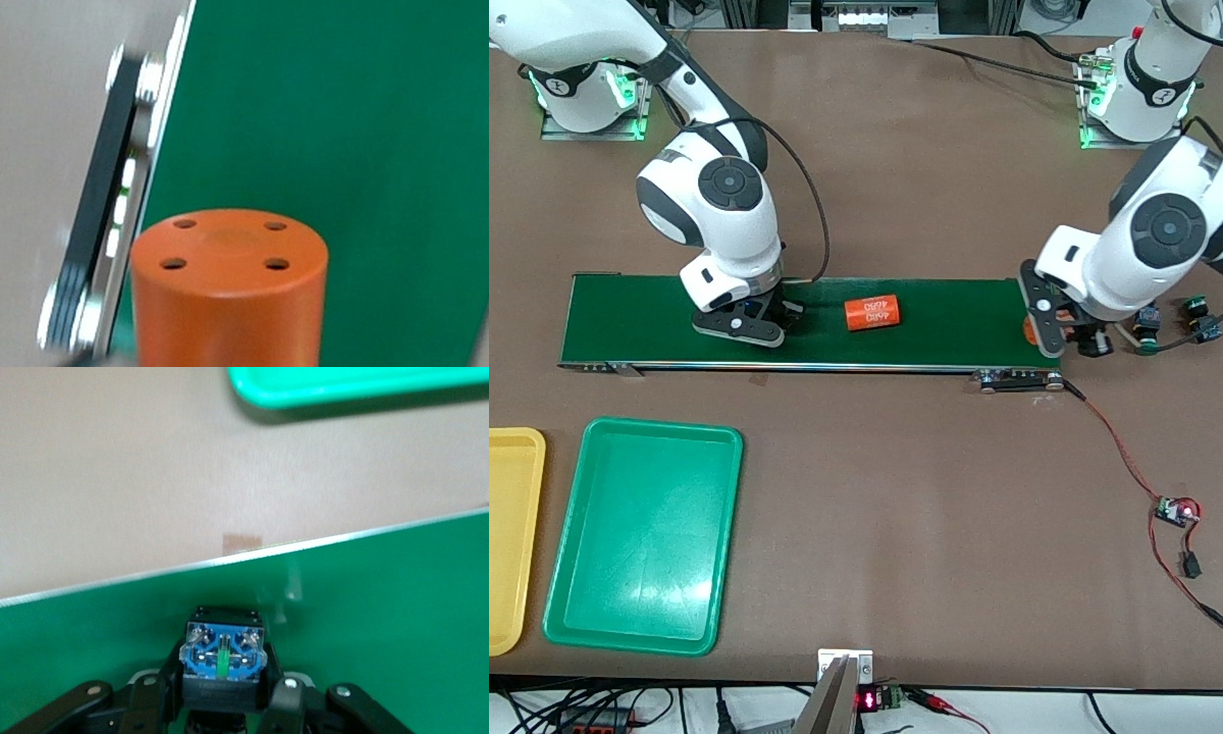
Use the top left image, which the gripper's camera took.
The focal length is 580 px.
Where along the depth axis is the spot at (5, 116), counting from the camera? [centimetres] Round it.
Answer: 28cm
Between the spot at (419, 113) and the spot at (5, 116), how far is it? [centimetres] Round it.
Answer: 19cm
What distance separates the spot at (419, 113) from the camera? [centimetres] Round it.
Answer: 22cm
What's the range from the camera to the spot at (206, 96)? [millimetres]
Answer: 220mm
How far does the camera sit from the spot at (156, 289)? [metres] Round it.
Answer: 0.11m
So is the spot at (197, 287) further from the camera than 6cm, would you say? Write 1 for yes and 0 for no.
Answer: 1
